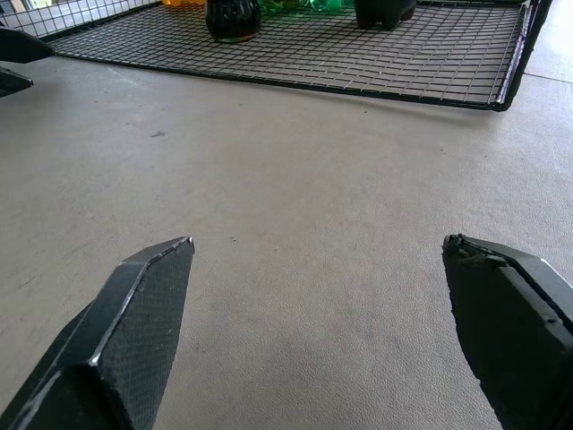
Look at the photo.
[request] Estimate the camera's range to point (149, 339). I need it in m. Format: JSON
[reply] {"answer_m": 0.071}
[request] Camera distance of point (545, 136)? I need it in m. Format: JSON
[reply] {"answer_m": 0.187}
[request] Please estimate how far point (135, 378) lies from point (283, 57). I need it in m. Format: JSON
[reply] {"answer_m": 0.297}
